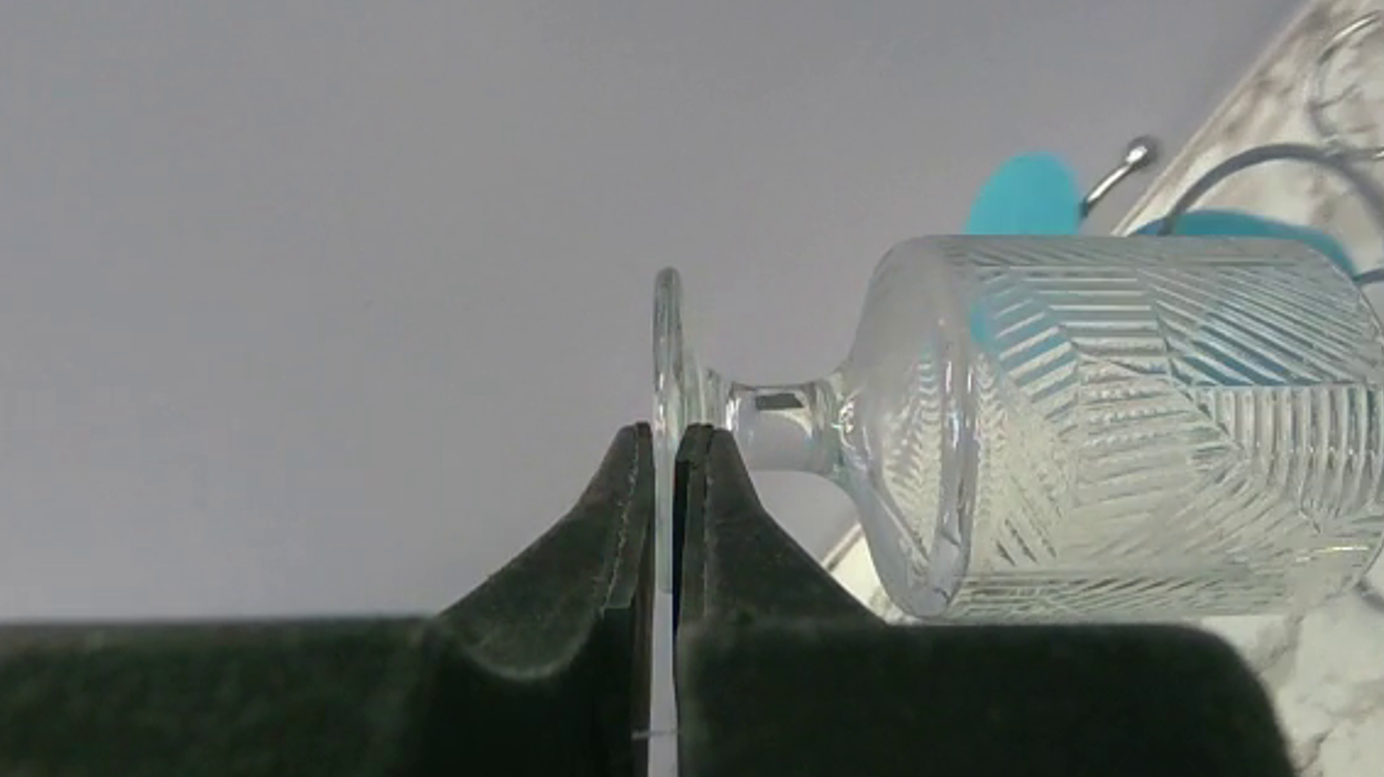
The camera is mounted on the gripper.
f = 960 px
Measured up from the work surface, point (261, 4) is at 0.591 metres.
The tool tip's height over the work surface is 0.464 metres.
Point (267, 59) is 0.584 metres above the work surface.
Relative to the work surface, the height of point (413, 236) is 0.476 metres.
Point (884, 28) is 0.248 metres above the work surface.
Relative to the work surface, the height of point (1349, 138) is 0.000 metres.
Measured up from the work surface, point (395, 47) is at 0.518 metres.
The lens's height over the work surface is 0.519 metres.
